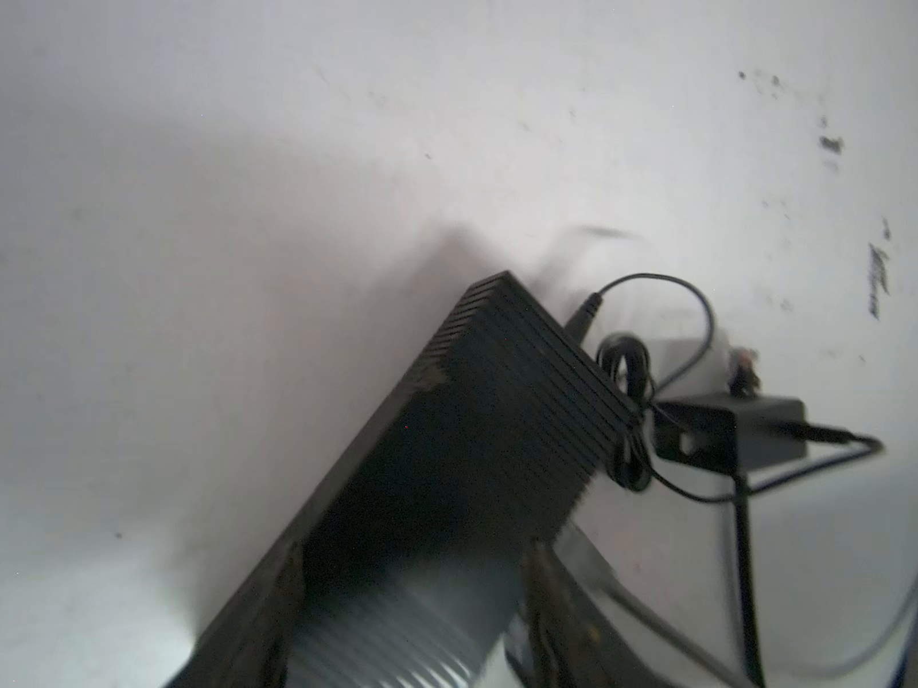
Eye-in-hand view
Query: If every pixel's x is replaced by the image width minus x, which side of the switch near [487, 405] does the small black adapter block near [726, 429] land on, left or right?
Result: Left
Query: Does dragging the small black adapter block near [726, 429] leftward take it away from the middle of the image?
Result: No
